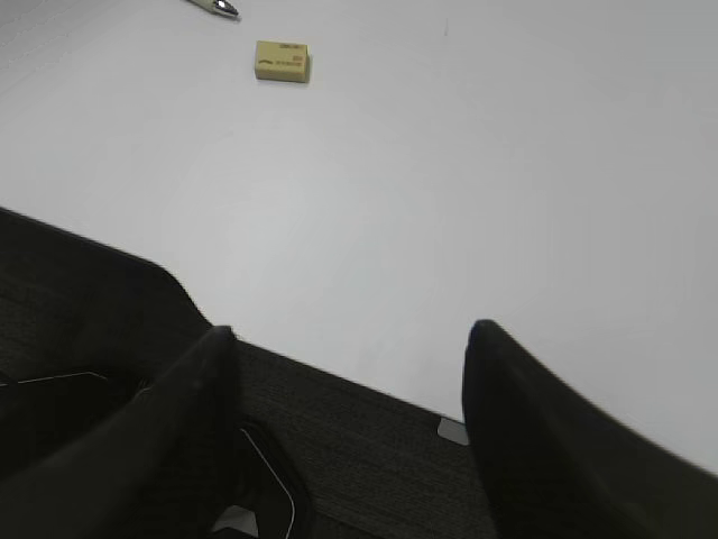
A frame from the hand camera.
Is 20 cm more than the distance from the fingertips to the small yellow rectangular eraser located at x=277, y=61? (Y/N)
N.
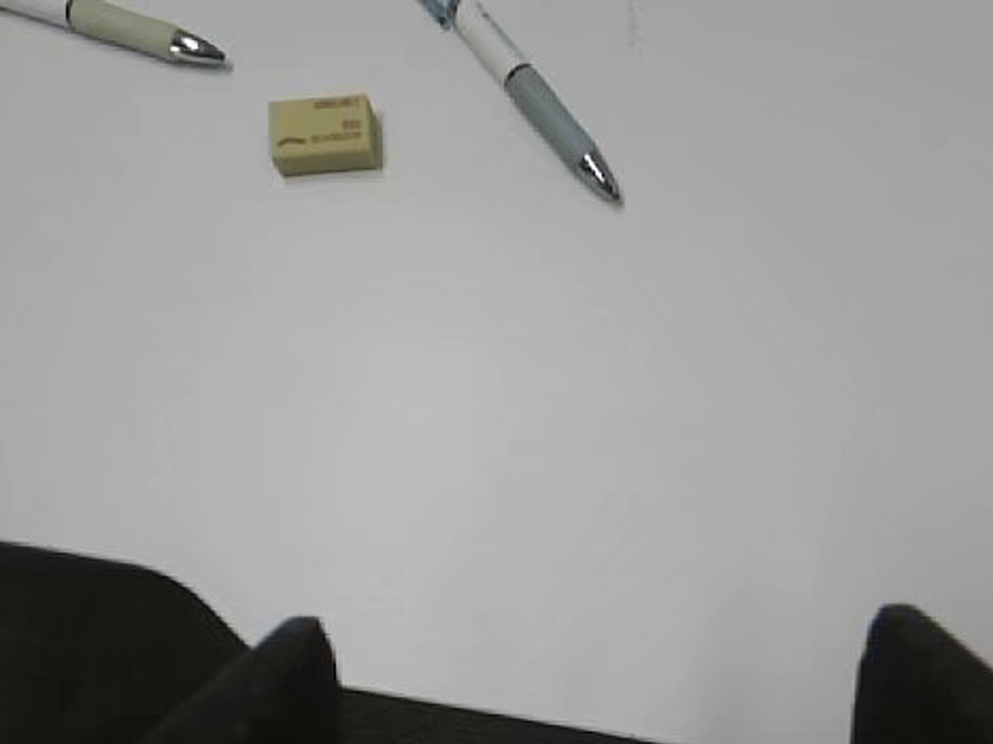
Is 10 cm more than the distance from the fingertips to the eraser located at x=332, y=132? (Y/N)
N.
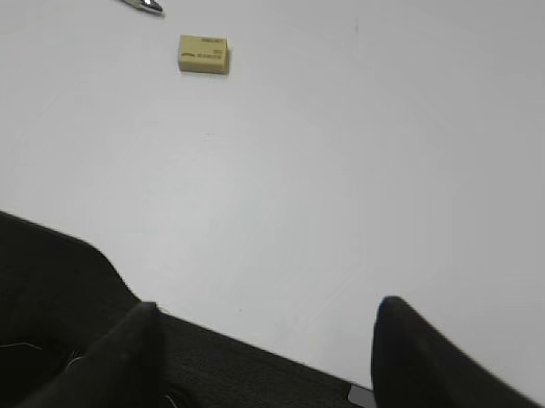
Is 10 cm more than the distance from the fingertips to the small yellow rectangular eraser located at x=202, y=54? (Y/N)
N.
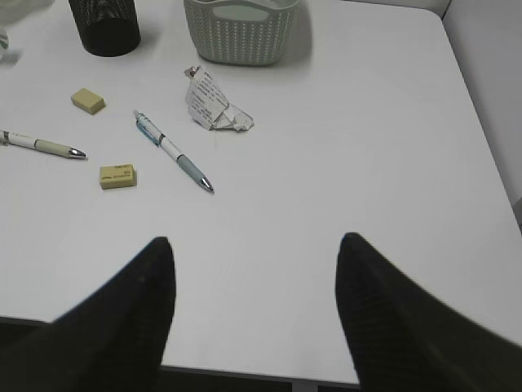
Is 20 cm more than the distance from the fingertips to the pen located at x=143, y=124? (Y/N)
N.
